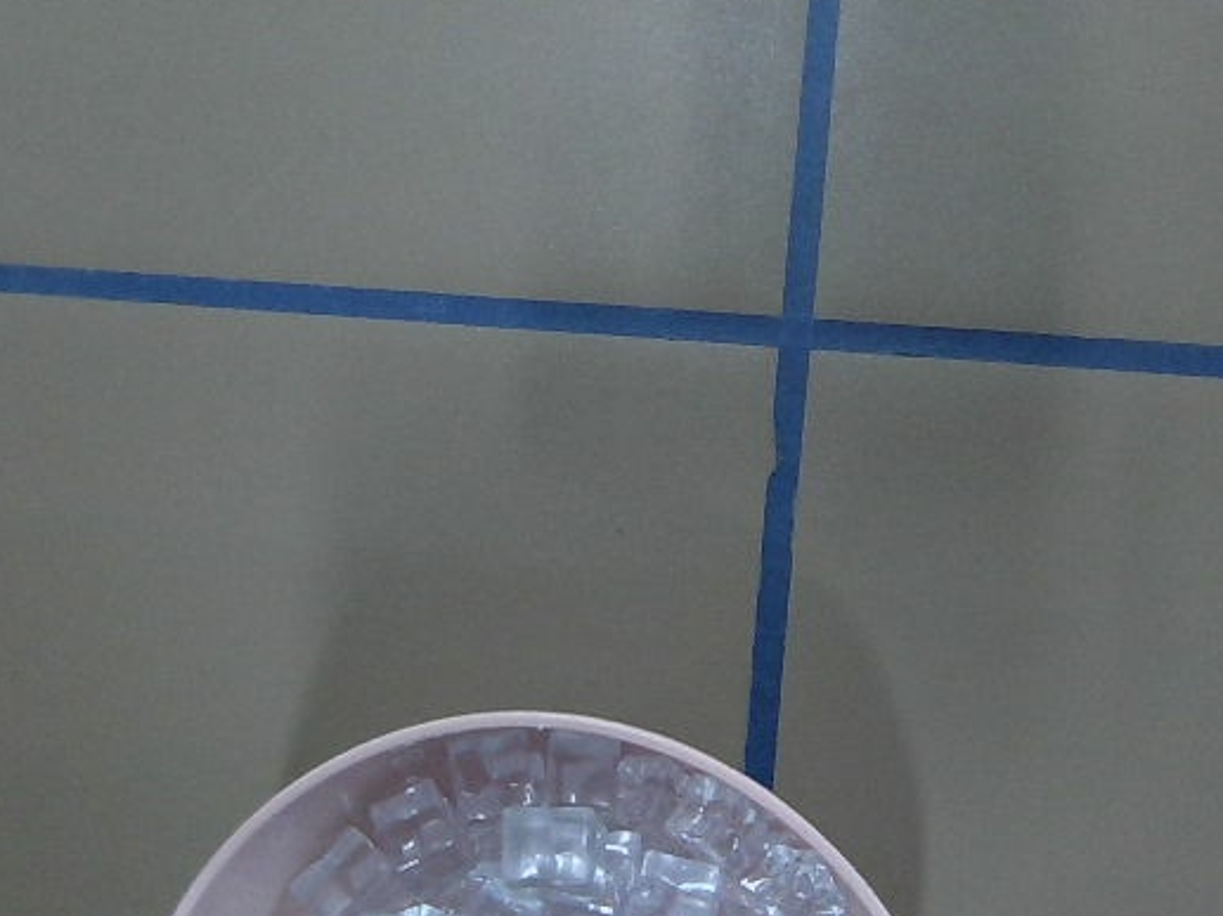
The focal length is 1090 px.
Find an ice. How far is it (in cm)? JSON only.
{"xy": [549, 846], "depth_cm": 28.4}
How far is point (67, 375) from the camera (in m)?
0.377
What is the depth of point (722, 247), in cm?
35.8
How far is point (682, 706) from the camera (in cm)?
35.1
